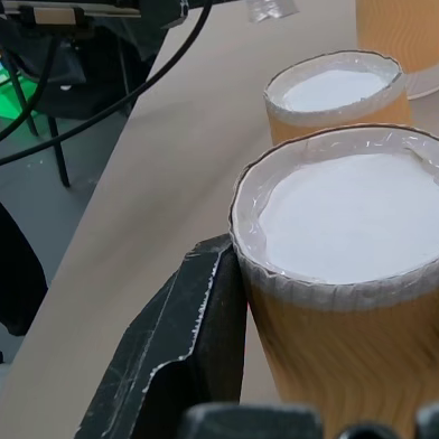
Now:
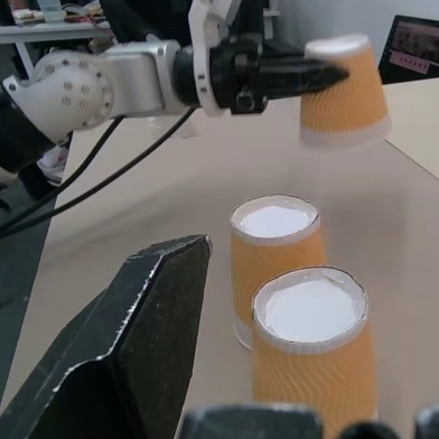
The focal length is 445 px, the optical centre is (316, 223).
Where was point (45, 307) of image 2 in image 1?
[99, 207]
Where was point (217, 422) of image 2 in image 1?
on the gripper
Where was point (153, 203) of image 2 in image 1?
[233, 91]
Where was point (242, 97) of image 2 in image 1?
out of view
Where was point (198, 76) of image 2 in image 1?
out of view
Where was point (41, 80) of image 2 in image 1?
out of view
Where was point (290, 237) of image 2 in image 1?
[347, 106]
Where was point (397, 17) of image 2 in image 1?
out of view
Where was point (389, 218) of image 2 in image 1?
out of view
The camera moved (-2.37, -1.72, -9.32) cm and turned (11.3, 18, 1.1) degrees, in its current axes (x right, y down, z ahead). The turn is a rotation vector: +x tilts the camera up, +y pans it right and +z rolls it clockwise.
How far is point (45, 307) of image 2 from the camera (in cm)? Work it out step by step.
Match in image 1: (99, 207)
Lens distortion: small
Without the rotation = (99, 207) rotated by (-11.3, -18, -1.1) degrees = (-119, 310)
Disparity in x = -119 - 45 = -164 px
Pixels from centre = -119 - 316 = -435 px
Depth = (focal length * move right - pixels from centre * move ahead) / disparity = (445 * (-2.37) - (-435) * (-9.32)) / (-164) = (-1054.65 - 4054.2) / (-164) = -5108.85 / (-164) = 31.2 cm
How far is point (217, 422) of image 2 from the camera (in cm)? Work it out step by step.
Match in image 1: it moves with the camera, so can't triangulate
Depth by eye: about 4.8 cm
